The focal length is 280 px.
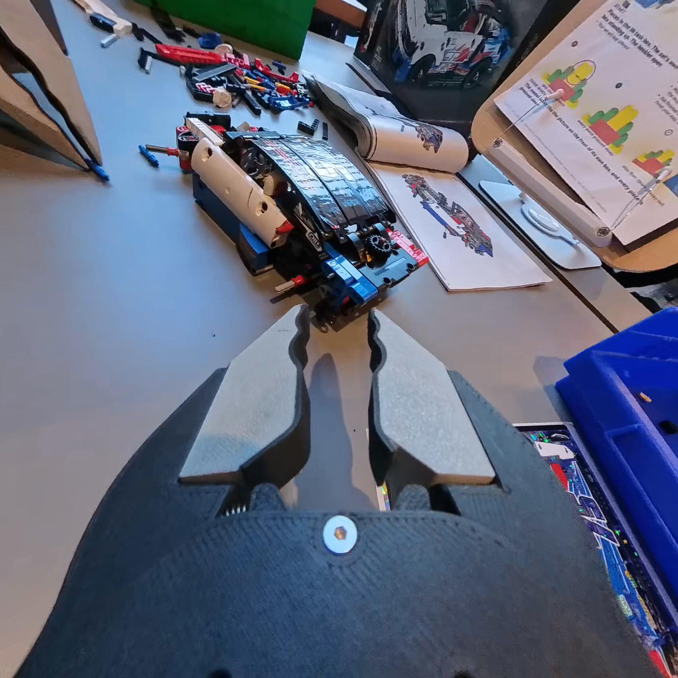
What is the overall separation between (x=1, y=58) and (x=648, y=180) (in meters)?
0.621

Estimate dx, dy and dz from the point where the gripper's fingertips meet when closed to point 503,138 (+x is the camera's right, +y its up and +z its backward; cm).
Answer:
(24.7, 28.6, -27.3)

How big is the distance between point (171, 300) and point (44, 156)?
0.530 feet

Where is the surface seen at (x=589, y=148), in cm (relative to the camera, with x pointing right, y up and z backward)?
(32.9, 24.9, -37.3)

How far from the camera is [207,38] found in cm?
43.1

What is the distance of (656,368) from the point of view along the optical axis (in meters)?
0.283

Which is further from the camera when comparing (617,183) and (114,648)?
(617,183)

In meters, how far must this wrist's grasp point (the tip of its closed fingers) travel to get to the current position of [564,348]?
0.304

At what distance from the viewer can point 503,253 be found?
0.390 metres

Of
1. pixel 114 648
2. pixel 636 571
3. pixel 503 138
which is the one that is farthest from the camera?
pixel 503 138

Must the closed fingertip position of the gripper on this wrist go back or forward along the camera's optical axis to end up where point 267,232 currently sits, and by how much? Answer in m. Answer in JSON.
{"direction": "forward", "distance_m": 0.048}

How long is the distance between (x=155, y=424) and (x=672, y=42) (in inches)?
25.73

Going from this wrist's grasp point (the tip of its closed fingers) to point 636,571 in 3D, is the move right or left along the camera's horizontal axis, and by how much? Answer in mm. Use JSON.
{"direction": "right", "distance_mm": 202}

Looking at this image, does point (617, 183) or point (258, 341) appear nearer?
point (258, 341)

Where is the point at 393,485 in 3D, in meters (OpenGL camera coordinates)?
(0.014, -0.038, -0.075)

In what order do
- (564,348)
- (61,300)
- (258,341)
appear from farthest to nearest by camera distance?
(564,348)
(61,300)
(258,341)

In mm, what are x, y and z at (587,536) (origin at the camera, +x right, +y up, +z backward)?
(47, -37, -54)

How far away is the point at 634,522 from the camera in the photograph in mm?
215

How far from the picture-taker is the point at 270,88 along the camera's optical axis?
1.392 feet

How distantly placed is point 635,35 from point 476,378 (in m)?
0.490

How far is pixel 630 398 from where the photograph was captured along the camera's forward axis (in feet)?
0.701

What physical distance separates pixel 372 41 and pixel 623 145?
2.081ft

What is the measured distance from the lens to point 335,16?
0.721 metres

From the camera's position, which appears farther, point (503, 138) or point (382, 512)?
point (503, 138)

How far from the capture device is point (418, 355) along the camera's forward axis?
101mm

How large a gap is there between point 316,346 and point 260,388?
12.1 cm

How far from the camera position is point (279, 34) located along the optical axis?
508 millimetres
